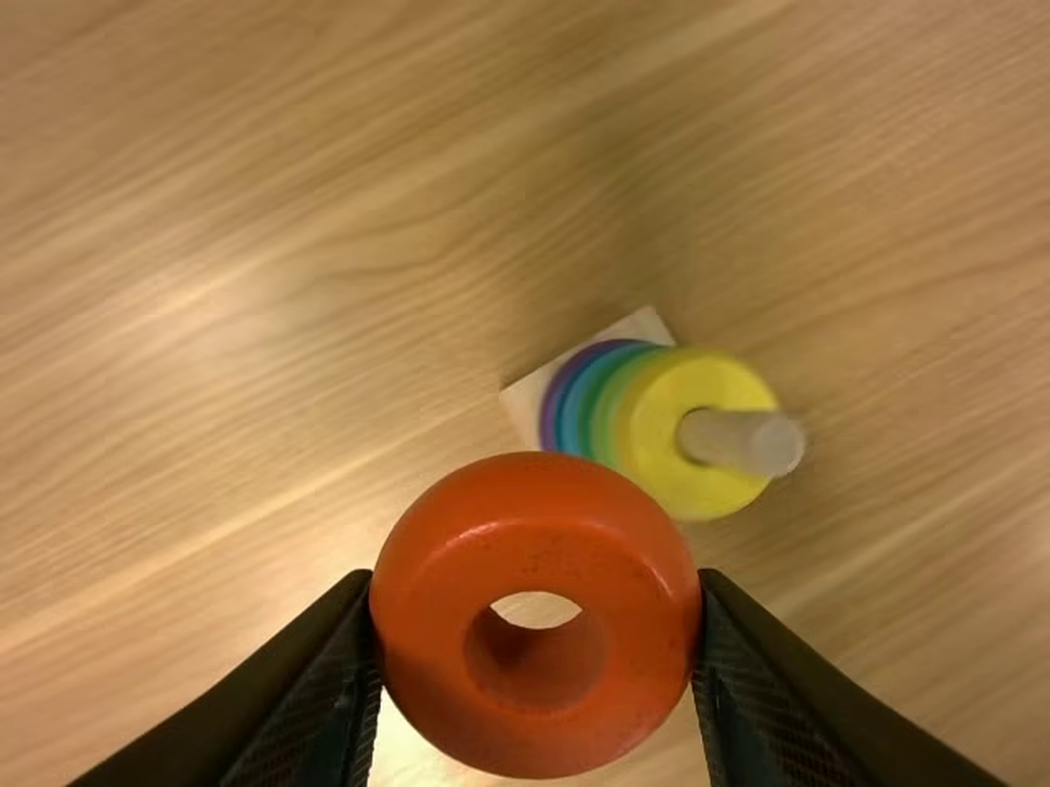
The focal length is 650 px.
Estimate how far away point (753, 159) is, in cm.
32.3
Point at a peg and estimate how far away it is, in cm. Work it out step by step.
Location: (748, 440)
Edge pixels: (739, 471), (742, 411)
Span in the image = sqrt((742 - 739)^2 + (471 - 411)^2) = 60 px
True span ≈ 1.5 cm
Distance from the camera = focal length * true span / span in the image = 650 * 1.5 / 60 = 16.2 cm
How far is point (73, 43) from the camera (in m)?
0.302
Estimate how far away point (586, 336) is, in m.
0.316
